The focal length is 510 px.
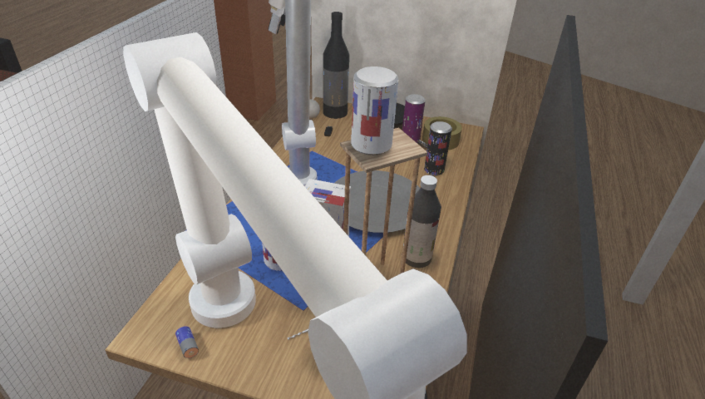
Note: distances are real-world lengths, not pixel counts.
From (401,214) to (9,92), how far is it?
83.2cm

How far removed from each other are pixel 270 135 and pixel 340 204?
2.053m

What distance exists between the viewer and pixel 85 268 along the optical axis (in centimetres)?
127.8

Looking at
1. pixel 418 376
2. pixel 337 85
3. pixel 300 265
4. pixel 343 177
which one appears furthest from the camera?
pixel 337 85

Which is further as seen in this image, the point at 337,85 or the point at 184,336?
the point at 337,85

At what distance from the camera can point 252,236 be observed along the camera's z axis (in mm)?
1107

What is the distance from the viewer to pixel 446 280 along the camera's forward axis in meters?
1.027

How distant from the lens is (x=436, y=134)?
1238mm

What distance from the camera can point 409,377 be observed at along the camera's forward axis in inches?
15.19

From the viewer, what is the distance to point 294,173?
121.4 cm

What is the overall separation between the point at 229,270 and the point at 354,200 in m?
0.420

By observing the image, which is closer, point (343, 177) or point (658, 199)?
point (343, 177)

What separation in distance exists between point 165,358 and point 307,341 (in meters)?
0.241

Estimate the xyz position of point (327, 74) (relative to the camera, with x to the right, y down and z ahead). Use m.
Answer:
(-0.070, -0.357, 1.452)

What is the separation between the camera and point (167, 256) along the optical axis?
5.356 ft

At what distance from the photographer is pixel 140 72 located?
2.163 feet

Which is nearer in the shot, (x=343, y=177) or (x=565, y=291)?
(x=565, y=291)

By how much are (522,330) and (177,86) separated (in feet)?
2.263

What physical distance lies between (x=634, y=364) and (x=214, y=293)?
1581 millimetres

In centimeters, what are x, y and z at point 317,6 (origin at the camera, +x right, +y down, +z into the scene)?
(-9.9, -55.5, 146.1)

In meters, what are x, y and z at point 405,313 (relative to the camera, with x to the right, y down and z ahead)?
(0.041, 0.089, 0.396)

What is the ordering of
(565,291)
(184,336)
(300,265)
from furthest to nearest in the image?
(184,336) > (565,291) > (300,265)

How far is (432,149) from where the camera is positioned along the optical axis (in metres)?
1.267
